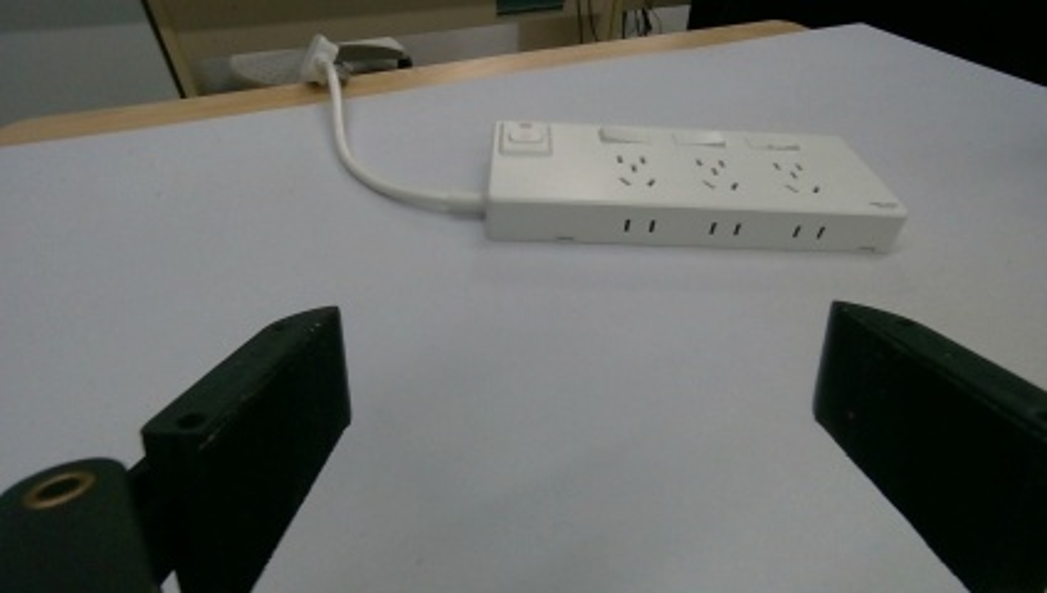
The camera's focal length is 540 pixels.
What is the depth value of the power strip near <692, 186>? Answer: About 27.6 cm from the camera.
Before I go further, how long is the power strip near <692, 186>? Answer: Roughly 21.2 cm at its longest.
